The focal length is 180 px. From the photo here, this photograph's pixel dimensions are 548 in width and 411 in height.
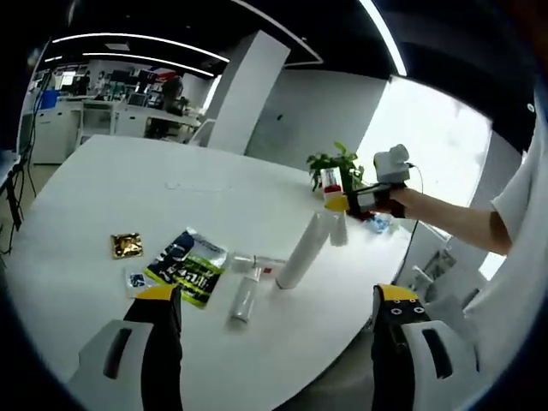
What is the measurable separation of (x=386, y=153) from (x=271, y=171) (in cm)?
91.5

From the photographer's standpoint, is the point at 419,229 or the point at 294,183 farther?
the point at 419,229

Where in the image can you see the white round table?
[102, 171]

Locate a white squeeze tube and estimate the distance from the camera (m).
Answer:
(245, 295), 0.252 m

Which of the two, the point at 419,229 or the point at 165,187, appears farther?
the point at 419,229

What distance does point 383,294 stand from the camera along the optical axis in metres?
0.087

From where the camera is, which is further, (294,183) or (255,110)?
(255,110)

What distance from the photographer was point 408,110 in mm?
1789

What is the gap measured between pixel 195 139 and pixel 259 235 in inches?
67.40

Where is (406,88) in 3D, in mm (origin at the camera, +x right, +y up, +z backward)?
(1891, 1713, -1739)

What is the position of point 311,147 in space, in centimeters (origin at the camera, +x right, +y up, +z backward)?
(56.4, 96.9, -292.6)

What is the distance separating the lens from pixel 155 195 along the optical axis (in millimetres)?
413

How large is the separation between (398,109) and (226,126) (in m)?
2.657

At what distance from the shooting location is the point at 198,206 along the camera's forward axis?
18.26 inches

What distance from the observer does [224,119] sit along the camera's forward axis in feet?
8.354

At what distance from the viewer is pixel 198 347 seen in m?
0.166

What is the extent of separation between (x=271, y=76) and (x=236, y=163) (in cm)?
244.7

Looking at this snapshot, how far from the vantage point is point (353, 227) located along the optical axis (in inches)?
33.68

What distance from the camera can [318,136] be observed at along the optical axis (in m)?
2.815
